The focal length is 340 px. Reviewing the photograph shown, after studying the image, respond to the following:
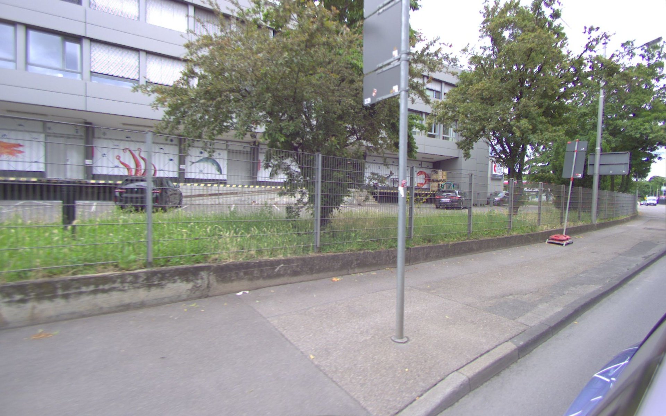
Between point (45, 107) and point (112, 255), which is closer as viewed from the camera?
point (112, 255)

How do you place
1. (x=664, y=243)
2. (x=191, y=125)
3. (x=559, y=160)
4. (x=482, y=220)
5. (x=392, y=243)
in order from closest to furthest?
(x=191, y=125)
(x=392, y=243)
(x=482, y=220)
(x=664, y=243)
(x=559, y=160)

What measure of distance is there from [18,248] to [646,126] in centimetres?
3389

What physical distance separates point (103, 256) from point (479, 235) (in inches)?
325

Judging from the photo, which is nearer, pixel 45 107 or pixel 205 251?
pixel 205 251

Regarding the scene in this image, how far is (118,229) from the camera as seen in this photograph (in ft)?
15.6

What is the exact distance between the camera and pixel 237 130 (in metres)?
5.44

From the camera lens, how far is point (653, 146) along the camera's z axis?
87.9 ft

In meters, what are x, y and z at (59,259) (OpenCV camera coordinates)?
(-2.89, 0.57, 3.70)

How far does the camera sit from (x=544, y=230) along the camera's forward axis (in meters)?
11.6

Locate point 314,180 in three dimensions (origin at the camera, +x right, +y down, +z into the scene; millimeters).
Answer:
(-285, -446, 6730)

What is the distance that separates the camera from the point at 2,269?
10.8ft

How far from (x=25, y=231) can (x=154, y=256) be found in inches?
86.4

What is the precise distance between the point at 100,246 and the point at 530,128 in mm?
14548

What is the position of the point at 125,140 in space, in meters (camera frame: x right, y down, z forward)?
(-12.13, -3.63, 20.55)

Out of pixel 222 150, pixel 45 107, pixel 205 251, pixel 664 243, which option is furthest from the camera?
pixel 222 150

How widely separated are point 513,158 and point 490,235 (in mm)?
6605

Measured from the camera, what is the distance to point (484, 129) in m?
15.4

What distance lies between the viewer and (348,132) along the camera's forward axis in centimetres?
780

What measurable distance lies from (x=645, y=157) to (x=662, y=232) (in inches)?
621

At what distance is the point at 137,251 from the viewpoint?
425 centimetres

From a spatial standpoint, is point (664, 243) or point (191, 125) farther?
point (664, 243)

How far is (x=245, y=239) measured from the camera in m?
5.59
